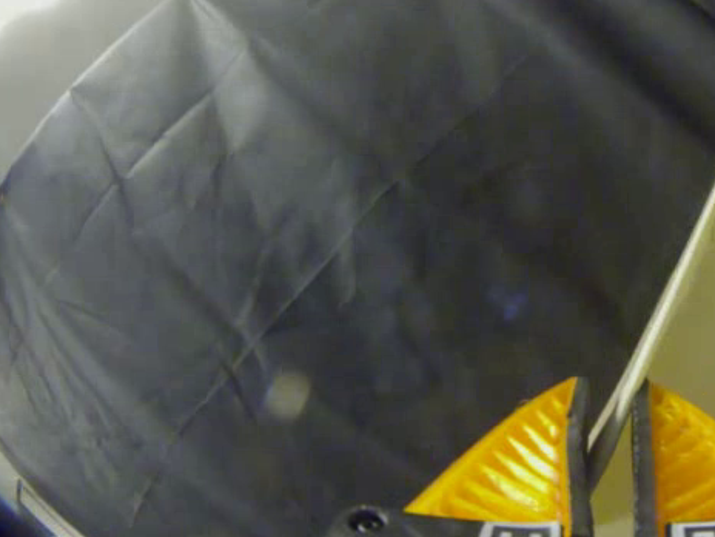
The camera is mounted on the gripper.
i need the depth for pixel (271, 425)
That's 26.2 in.
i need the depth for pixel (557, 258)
That's 24.2 in.
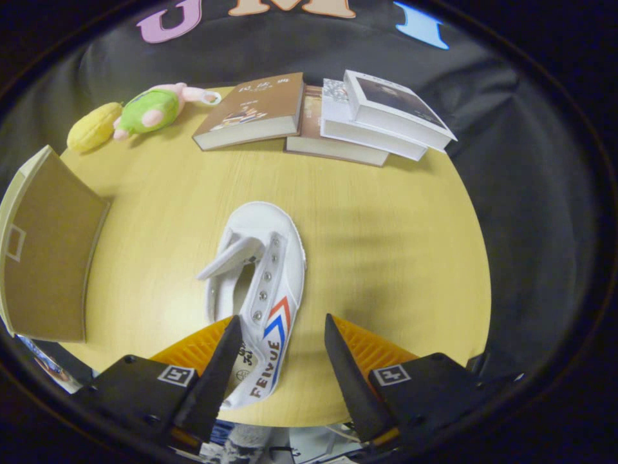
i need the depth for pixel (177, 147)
That's 11.8 in.
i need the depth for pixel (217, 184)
That's 10.9 in.
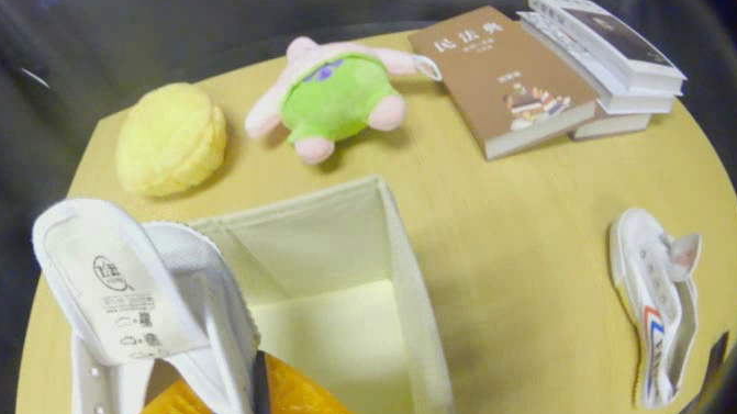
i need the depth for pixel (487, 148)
That's 15.3 in.
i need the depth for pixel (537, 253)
That's 13.3 in.
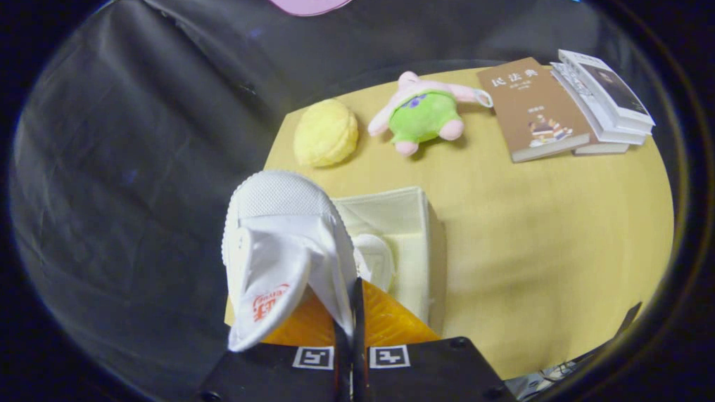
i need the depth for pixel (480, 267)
That's 11.8 in.
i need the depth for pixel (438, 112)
That's 13.2 in.
